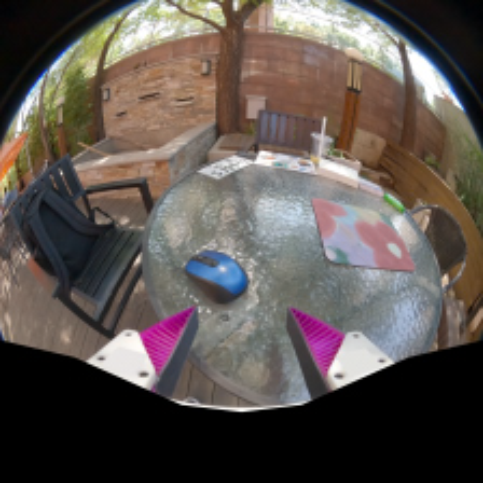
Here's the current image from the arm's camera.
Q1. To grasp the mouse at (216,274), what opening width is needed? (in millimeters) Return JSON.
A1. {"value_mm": 54}

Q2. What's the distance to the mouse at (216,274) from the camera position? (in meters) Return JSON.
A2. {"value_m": 0.237}

